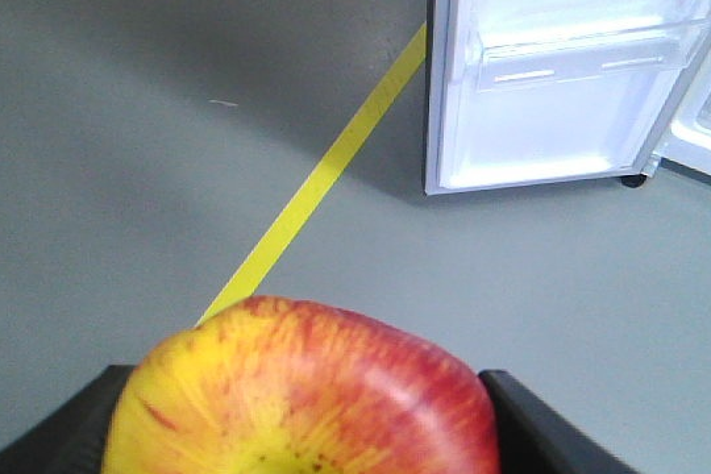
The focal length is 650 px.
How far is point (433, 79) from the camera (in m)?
0.949
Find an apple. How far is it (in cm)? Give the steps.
Position in the image: (299, 445)
Edge pixels: (108, 443), (497, 443)
Size in pixels = 497 − 108 = 389 px
Physical size ≈ 6.0 cm
Depth = focal length × physical size ÷ size in pixels = 650 × 6.0 ÷ 389 = 10.0 cm
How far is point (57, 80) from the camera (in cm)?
157.4
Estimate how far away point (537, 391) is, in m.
1.098
